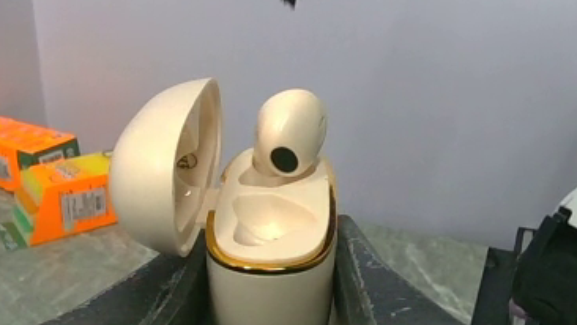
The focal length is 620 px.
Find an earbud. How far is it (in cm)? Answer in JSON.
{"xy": [292, 127], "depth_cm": 12.1}
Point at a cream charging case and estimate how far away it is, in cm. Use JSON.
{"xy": [270, 232], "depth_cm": 11.1}
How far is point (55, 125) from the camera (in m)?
0.960
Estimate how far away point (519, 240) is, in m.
0.724
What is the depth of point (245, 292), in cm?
10.0
